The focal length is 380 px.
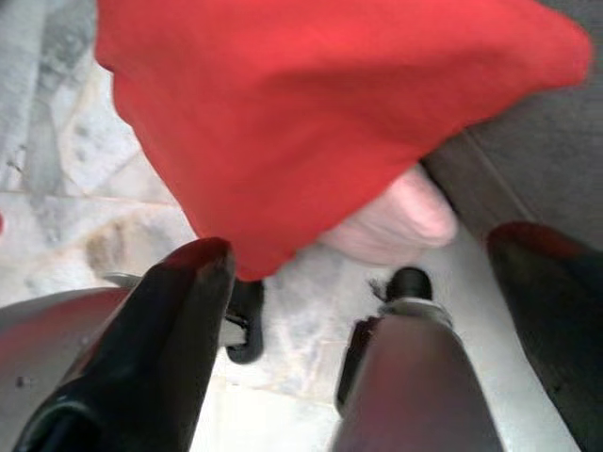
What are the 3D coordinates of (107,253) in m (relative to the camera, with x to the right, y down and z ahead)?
(-0.386, 0.065, 0.769)

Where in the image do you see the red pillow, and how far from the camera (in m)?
[310,122], 0.230 m

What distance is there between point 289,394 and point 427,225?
18.38 inches

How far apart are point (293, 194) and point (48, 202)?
2.373ft

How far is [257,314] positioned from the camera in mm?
624

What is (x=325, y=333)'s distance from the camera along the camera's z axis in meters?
0.654

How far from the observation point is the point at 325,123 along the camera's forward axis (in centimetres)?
22.9

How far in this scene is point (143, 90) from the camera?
34.8 centimetres

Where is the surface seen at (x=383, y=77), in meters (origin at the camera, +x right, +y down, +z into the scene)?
(0.042, -0.071, 0.188)

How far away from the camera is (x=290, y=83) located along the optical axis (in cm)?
20.8

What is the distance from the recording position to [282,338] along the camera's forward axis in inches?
26.51

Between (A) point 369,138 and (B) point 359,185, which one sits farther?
(B) point 359,185

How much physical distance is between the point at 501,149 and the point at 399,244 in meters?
0.195

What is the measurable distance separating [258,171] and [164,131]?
12.7 cm

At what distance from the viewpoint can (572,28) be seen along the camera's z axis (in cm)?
18.4

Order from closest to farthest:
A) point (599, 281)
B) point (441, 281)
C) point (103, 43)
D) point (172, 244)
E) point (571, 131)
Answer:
point (599, 281)
point (571, 131)
point (103, 43)
point (441, 281)
point (172, 244)

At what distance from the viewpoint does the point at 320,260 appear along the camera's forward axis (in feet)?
2.134

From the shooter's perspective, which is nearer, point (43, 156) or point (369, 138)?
point (369, 138)
